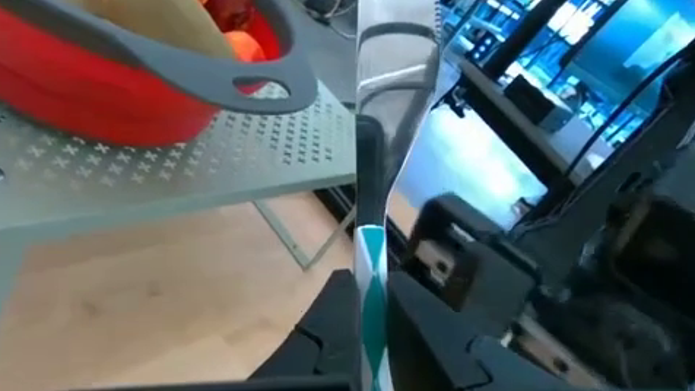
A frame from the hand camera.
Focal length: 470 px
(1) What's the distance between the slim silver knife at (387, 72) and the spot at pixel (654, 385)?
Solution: 6.4 inches
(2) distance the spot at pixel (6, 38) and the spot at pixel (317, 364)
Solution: 7.5 inches
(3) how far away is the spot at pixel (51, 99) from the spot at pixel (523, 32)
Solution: 40.4 inches
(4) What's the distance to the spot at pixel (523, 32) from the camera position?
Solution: 40.8 inches
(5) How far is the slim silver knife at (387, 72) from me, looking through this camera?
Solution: 3.3 inches
